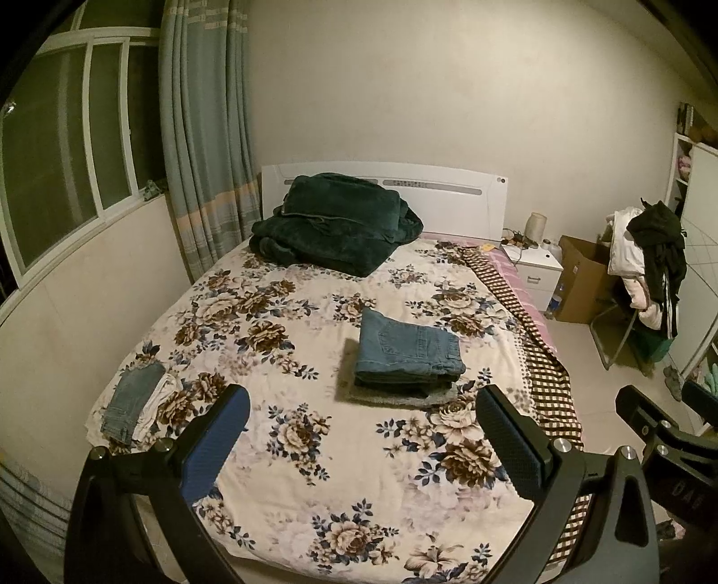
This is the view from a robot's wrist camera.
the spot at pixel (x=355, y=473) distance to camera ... 1.9 feet.
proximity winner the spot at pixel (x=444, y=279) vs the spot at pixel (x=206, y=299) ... The spot at pixel (x=206, y=299).
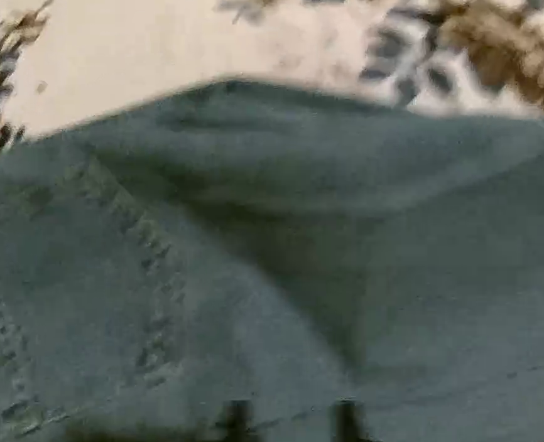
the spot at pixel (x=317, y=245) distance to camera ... 0.6 feet.
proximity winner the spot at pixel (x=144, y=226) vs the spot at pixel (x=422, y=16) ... The spot at pixel (x=144, y=226).
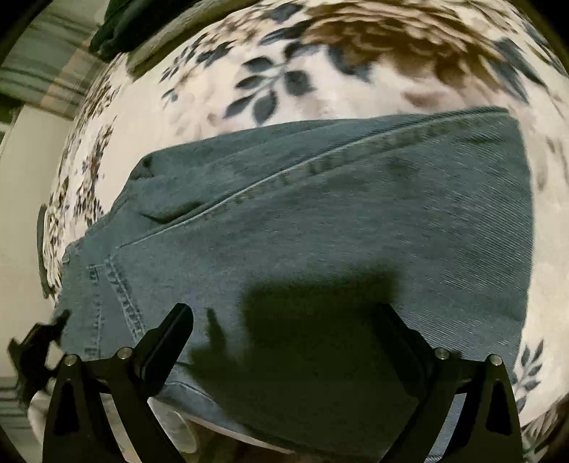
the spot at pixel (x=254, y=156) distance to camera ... 0.4 feet.
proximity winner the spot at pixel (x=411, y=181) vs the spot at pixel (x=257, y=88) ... The spot at pixel (x=411, y=181).
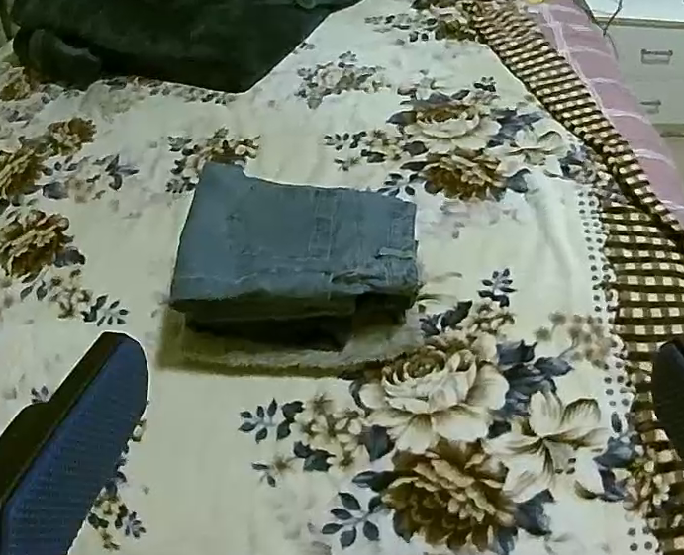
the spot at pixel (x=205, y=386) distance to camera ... 2.5 feet.
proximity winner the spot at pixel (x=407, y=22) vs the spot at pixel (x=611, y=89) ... The spot at pixel (x=611, y=89).
